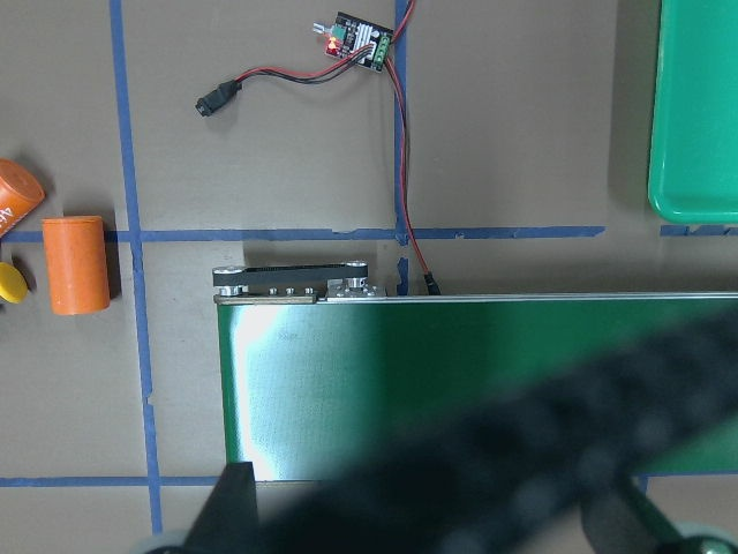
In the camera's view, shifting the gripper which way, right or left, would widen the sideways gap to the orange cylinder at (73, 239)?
right

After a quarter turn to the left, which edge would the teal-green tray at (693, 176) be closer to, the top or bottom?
top

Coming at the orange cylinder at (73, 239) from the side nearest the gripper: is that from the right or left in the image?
right

